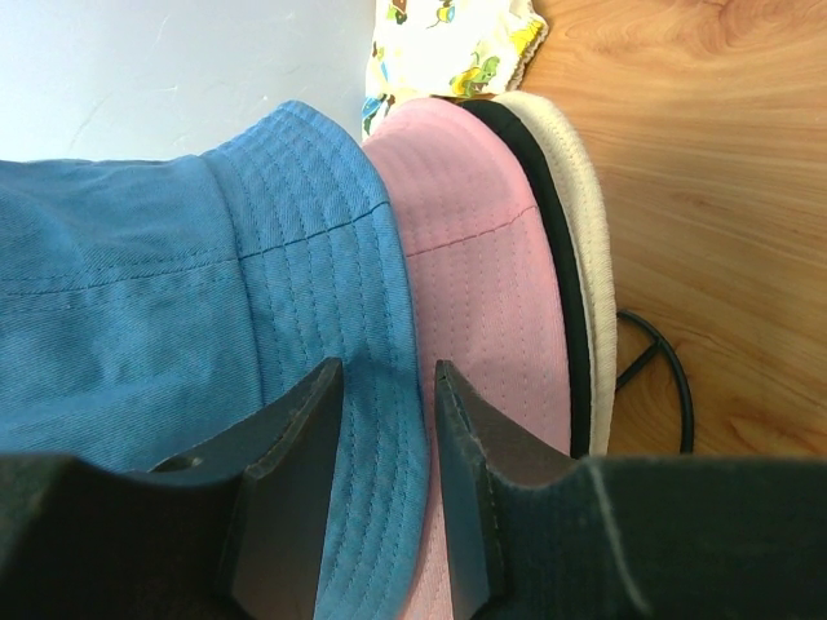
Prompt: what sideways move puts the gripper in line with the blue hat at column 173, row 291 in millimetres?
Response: left 62

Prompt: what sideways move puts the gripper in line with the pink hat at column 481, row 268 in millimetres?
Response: right 29

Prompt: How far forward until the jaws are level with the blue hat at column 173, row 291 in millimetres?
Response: 16

